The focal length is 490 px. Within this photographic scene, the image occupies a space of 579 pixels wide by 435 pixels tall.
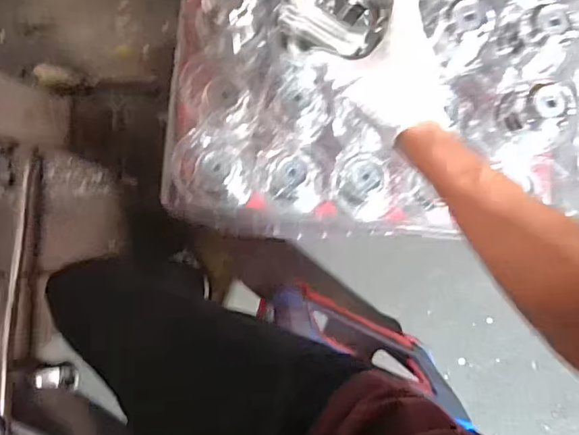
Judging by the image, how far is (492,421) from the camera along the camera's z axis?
104.1 cm

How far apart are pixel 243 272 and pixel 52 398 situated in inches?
18.19

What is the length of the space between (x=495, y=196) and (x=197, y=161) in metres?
0.432

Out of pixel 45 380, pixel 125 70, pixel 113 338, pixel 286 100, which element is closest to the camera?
pixel 113 338

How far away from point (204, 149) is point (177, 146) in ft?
0.130

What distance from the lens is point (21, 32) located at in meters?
1.151

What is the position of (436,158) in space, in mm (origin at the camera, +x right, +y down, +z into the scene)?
(121, -49, 406)

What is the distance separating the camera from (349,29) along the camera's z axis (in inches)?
17.75

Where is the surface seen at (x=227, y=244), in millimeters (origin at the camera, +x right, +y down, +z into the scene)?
(-134, 59, 1067)

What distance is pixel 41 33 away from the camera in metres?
1.142

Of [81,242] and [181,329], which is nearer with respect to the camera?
[181,329]

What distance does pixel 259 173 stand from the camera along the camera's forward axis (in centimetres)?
70.2

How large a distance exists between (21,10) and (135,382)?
0.943m

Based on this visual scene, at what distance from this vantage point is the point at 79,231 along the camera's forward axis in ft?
3.572

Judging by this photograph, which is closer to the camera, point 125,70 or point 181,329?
point 181,329

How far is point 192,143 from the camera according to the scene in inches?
26.96

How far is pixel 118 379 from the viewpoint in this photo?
658mm

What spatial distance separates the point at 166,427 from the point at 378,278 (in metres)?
0.611

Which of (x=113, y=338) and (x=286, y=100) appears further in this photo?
(x=286, y=100)

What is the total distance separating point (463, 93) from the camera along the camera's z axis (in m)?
0.737

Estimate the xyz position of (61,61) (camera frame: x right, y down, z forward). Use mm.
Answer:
(-528, -361, 1138)

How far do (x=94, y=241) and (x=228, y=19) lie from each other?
0.642 metres

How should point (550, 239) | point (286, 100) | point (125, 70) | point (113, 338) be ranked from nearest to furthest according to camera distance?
point (550, 239) < point (113, 338) < point (286, 100) < point (125, 70)
